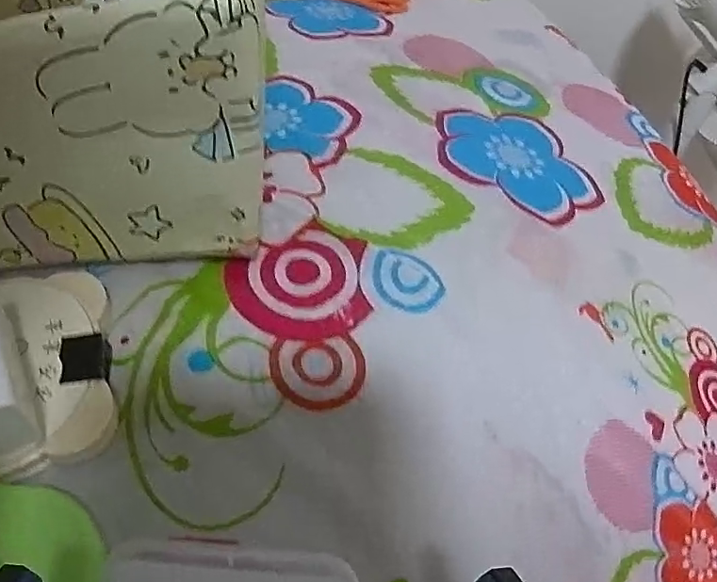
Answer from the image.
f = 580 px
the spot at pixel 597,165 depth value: 27.8cm.
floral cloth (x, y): 497,384
